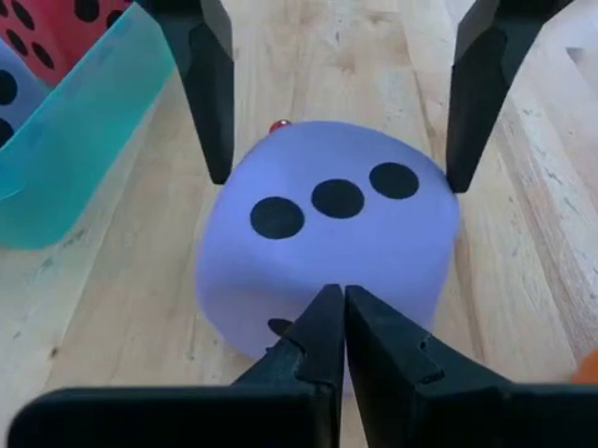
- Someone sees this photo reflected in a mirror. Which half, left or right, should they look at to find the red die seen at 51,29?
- right
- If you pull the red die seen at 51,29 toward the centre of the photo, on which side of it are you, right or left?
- right
